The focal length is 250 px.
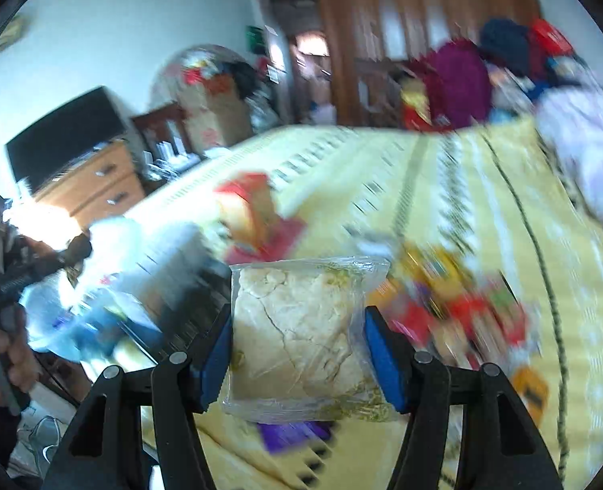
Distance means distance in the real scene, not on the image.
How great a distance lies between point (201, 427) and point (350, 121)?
2.18m

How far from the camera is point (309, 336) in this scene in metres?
0.11

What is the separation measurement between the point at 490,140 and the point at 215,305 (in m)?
1.27

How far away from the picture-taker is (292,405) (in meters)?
0.09

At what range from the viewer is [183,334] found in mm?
284

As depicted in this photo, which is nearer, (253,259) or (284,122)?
(253,259)

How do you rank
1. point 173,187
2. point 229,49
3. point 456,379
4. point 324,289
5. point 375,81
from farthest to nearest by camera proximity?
point 229,49
point 375,81
point 173,187
point 324,289
point 456,379

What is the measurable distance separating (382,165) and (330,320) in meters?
0.72

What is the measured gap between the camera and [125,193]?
113.7 centimetres

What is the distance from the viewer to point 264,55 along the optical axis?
7.045ft

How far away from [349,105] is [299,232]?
179.5 cm

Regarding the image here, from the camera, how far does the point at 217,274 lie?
35.0 cm

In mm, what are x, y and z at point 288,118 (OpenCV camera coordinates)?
(-122, -1227, 2161)

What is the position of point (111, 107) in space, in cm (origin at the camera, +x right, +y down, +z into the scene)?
(-126.1, -91.7, 106.9)

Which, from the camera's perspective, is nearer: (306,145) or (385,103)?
(306,145)

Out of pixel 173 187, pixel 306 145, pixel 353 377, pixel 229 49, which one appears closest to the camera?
pixel 353 377

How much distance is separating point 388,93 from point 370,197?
1528 millimetres

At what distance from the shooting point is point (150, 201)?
793 millimetres

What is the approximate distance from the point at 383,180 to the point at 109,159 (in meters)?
1.36

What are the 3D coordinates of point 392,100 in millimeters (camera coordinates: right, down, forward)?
(705, -1124, 1579)

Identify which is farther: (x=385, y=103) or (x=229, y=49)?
(x=229, y=49)

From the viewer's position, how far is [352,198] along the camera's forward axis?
594mm

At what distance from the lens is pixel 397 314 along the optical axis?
0.927 ft
